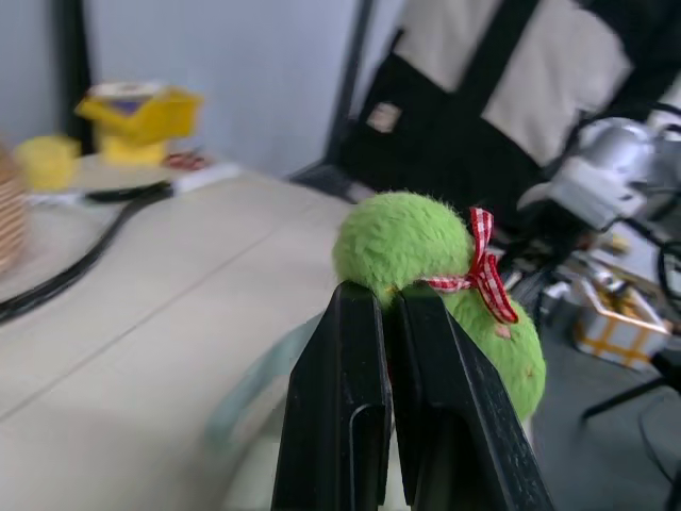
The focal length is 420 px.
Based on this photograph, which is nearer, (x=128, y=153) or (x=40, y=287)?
(x=40, y=287)

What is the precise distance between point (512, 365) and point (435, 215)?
4.6cm

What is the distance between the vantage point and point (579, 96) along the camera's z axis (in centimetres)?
65.0

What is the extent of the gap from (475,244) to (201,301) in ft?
1.240

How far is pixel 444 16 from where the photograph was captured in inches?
25.51

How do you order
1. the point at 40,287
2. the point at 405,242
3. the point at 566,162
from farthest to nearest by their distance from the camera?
the point at 40,287 → the point at 566,162 → the point at 405,242

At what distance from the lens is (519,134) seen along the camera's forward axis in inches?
27.12

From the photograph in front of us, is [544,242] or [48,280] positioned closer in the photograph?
[544,242]

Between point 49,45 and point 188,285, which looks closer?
point 188,285

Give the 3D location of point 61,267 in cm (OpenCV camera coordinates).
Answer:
(-28.7, 0.9, 42.6)

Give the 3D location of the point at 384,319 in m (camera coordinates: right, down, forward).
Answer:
(0.008, 0.012, 0.082)

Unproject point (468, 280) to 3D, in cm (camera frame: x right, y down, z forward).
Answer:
(3.3, 0.6, 10.7)

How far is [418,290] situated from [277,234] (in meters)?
0.537

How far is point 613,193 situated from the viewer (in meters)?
0.250

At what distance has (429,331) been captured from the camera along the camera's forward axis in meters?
0.072

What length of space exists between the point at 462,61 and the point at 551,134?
0.188 metres

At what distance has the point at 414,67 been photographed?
700 mm

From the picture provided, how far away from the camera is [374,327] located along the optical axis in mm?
73

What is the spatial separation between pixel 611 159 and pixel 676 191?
0.093 m

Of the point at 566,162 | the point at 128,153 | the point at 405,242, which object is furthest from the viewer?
the point at 128,153

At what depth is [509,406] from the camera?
0.064 m

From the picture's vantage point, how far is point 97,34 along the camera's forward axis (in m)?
0.800
